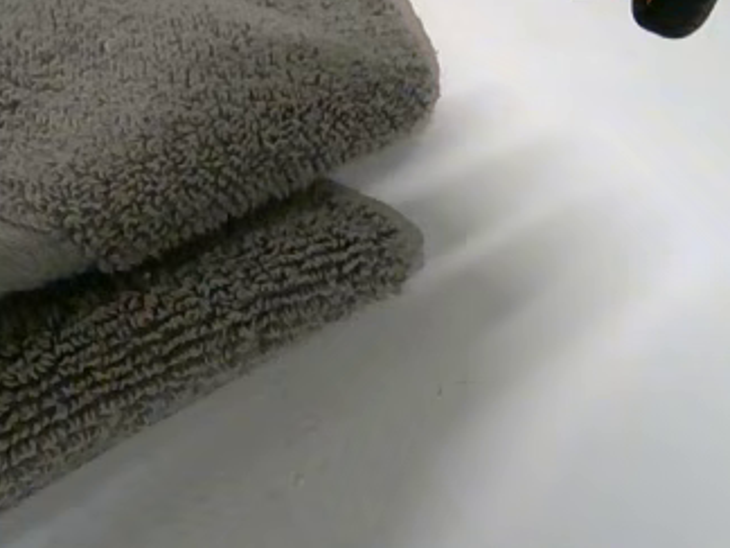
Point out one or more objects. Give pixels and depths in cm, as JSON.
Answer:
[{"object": "towel", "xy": [167, 62], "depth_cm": 19.3}]

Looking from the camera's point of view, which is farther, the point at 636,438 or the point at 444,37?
the point at 444,37

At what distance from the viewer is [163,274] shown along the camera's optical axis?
0.166 m

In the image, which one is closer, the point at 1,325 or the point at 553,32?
the point at 1,325

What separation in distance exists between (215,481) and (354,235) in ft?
0.197

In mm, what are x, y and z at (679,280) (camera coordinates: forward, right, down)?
(259, 89, 2)

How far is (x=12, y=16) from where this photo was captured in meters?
0.185

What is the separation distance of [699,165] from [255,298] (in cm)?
19.4

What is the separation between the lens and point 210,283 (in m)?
0.168

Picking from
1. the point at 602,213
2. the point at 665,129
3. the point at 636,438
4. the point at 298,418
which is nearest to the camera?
the point at 298,418

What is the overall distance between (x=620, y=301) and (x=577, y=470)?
2.32 inches

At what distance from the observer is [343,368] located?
0.623 feet

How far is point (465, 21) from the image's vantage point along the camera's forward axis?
0.299 metres

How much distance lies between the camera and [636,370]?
0.748ft

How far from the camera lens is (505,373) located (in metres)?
0.209

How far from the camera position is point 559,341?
223mm

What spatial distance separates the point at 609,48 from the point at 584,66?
2.4 cm

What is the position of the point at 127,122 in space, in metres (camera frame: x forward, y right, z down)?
(0.175, -0.048, -0.030)
